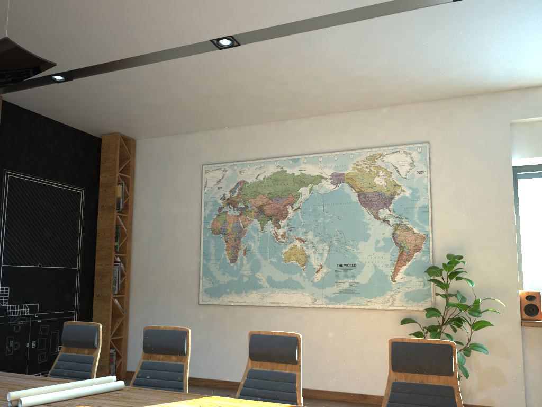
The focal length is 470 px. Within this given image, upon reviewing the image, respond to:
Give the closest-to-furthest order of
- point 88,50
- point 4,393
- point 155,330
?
point 4,393 → point 155,330 → point 88,50

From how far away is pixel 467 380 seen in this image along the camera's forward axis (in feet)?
17.5

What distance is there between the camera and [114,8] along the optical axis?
391 centimetres

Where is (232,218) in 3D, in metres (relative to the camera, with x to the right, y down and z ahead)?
(-0.55, -0.10, 6.72)

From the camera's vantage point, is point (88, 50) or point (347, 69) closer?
point (88, 50)

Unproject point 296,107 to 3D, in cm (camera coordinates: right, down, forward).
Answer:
(33, -153, 610)

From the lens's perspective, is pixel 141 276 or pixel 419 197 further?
pixel 141 276

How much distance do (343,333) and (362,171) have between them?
6.83 ft

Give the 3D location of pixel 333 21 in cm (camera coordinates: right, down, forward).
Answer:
(55, -177, 410)

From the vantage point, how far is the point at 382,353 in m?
5.73

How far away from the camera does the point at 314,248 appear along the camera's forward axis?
20.3 feet

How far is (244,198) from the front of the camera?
21.9 ft

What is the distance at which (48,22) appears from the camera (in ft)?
13.6

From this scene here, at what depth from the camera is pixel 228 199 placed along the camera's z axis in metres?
6.78

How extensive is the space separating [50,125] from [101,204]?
1.32 m

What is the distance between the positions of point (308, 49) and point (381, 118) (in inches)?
73.5

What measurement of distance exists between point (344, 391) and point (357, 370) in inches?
12.6

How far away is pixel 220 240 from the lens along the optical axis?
6.75 metres

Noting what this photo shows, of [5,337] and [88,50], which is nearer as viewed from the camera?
[88,50]

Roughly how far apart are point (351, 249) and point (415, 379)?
3225 millimetres

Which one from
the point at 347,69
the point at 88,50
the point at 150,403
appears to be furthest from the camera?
the point at 347,69

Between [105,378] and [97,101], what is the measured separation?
164 inches

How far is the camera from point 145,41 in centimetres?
444
